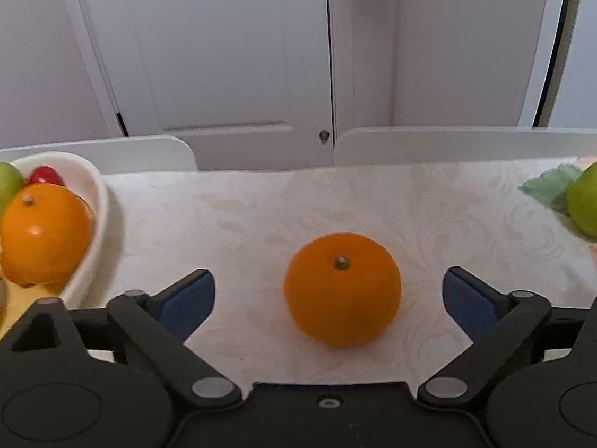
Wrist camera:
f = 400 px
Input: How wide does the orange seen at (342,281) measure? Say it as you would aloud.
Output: six centimetres
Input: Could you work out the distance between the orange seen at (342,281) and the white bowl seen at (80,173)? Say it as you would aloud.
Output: twenty-two centimetres
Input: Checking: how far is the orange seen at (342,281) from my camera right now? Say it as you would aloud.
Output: seventeen centimetres
